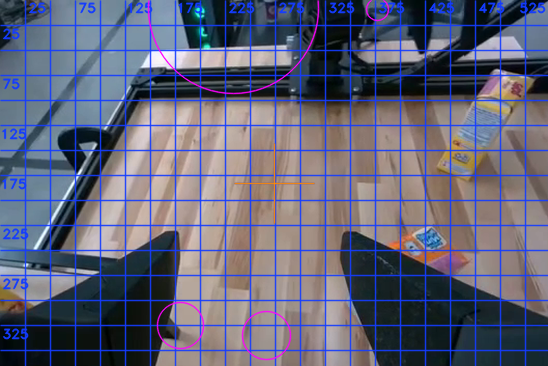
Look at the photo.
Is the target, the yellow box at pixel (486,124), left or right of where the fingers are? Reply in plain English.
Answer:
It's right for the yellow box at pixel (486,124).
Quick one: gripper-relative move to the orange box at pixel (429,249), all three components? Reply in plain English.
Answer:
Should be 150 mm right, 85 mm down and 146 mm forward.
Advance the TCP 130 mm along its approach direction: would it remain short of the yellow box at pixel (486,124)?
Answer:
yep
